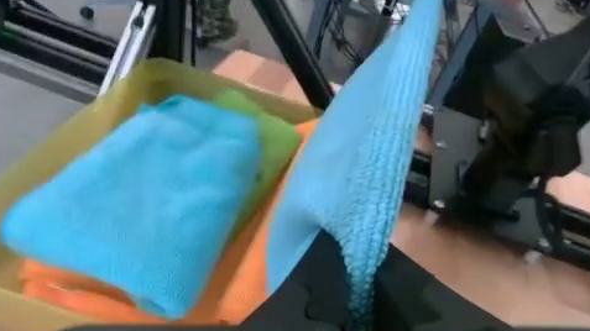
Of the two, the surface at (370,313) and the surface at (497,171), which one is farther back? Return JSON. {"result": "surface at (497,171)"}
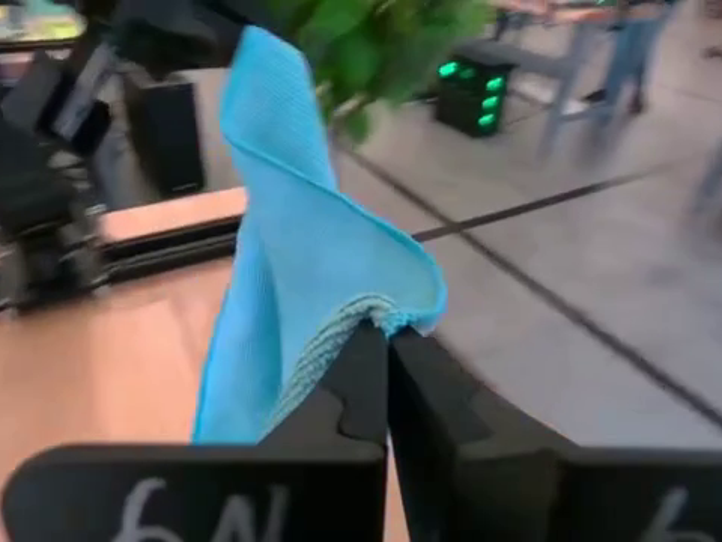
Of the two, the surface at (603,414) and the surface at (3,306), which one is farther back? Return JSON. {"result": "surface at (603,414)"}
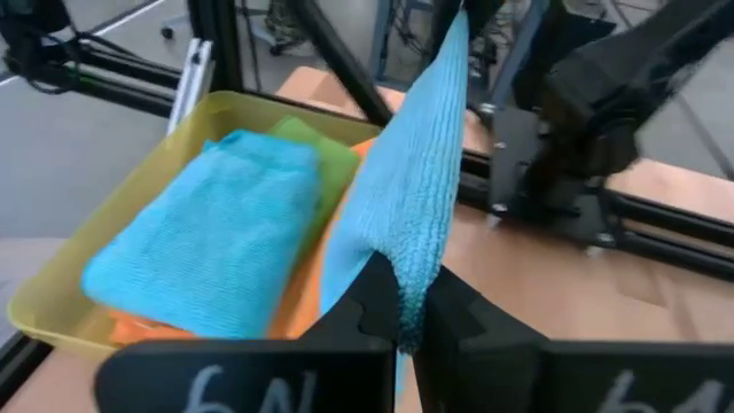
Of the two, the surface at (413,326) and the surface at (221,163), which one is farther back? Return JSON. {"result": "surface at (221,163)"}
